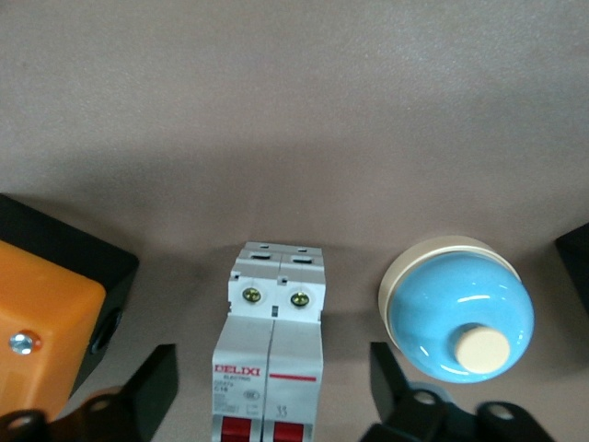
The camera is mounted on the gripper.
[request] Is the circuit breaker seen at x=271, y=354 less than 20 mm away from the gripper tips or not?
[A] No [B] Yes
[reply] [A]
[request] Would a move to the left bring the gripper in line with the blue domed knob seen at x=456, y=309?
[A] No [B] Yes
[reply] [A]
